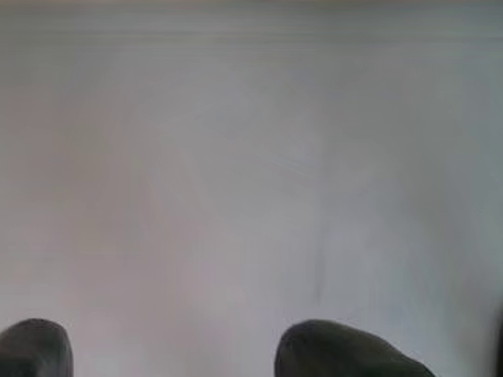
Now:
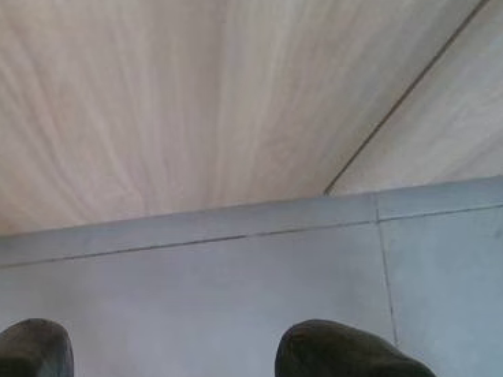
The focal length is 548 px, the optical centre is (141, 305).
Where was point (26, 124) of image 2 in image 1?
out of view
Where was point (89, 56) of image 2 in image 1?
out of view
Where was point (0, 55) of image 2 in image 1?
out of view
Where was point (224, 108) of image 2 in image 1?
out of view
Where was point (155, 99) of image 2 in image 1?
out of view
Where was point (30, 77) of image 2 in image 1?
out of view
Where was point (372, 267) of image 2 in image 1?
[304, 81]
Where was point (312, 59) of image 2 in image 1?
out of view
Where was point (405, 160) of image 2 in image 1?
out of view
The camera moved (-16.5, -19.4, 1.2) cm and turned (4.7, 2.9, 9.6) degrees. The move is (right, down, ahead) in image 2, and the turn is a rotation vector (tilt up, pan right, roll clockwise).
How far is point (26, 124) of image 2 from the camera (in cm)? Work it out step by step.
Match in image 1: out of view, so can't triangulate
Estimated depth ~ 36.1 cm
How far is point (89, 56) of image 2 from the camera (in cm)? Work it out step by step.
Match in image 1: out of view, so can't triangulate
Estimated depth ~ 28.4 cm
